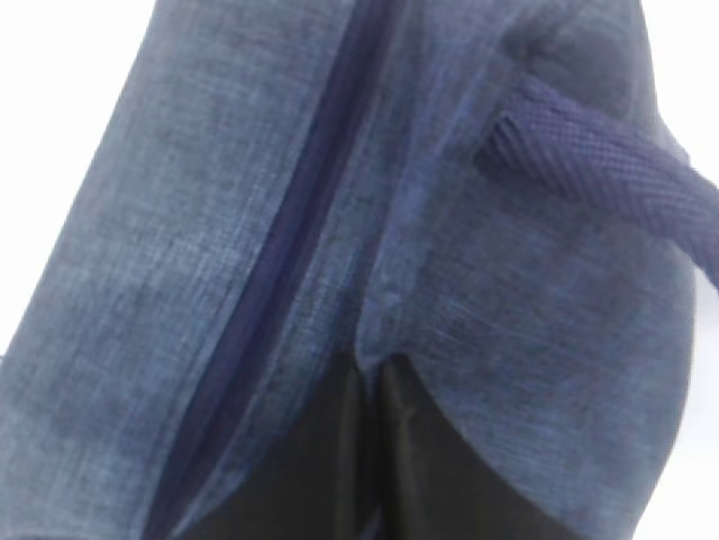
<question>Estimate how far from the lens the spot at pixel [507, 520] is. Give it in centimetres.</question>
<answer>about 6.4 cm</answer>
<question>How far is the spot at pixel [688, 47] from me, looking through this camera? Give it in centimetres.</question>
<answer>about 23.0 cm</answer>
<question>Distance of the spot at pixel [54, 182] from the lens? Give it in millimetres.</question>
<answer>about 309 mm</answer>
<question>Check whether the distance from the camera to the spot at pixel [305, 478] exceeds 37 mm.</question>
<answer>yes</answer>
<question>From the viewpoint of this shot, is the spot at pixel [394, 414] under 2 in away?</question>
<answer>no</answer>
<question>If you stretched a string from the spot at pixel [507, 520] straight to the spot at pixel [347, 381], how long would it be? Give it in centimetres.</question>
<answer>about 4.3 cm</answer>
